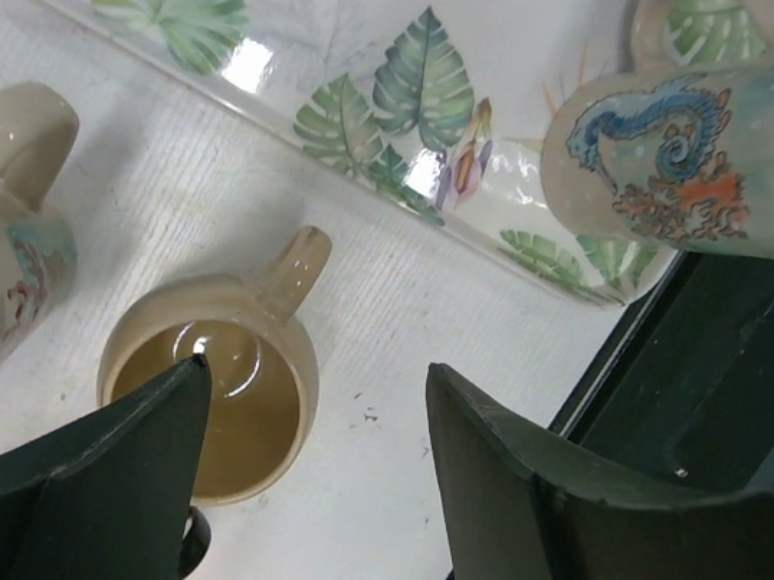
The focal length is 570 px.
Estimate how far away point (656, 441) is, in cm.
37.4
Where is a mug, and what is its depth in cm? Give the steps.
Position in the image: (223, 317)
Edges: (197, 278), (278, 476)
Size in the image = sqrt((278 - 197)^2 + (476 - 278)^2) = 214 px
True size ≈ 9.3 cm
Distance = focal length * true size / size in the image = 570 * 9.3 / 214 = 24.8 cm
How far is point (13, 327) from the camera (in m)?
0.203
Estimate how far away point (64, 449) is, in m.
0.087
